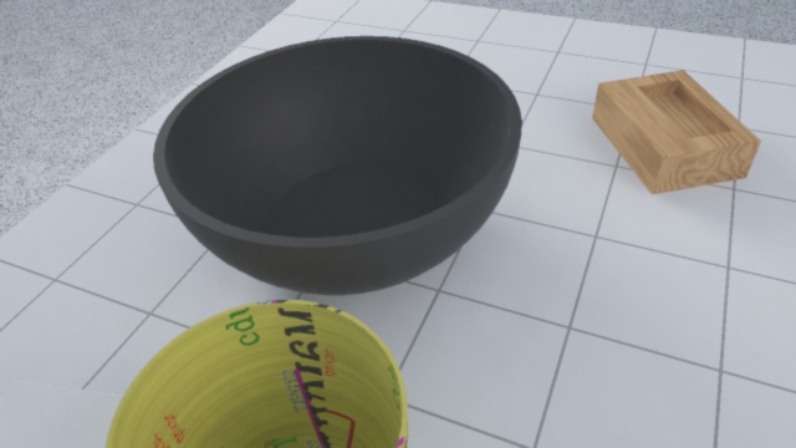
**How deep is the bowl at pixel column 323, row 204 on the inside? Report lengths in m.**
0.06 meters

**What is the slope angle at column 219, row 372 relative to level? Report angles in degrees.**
84 degrees

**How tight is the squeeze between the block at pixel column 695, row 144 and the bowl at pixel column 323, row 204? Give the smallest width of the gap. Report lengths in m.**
0.08 meters

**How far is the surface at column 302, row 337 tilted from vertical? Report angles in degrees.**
4 degrees

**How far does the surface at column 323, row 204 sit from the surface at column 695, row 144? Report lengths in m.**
0.19 meters

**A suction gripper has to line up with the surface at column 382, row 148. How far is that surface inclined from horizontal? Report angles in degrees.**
45 degrees

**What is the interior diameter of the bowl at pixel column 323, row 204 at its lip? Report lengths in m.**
0.15 meters

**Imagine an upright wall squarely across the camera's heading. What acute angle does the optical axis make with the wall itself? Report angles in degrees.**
47 degrees

